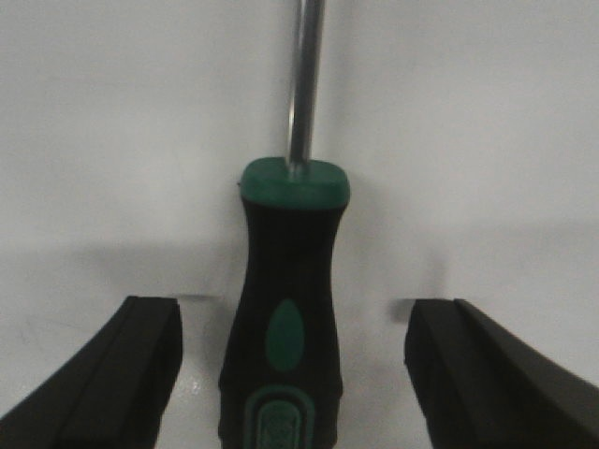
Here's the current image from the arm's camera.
What vertical offset, in the gripper frame, lies between the screwdriver at (279, 383) and the gripper's approach axis?

0.9 centimeters down

How far do I shift left or right to line up with the screwdriver at (279, 383)?

0.5 centimeters left

Estimate the distance between the camera and the screwdriver at (279, 383).
[A] 3.3 centimeters [B] 1.8 centimeters [C] 6.1 centimeters [D] 11.3 centimeters

D

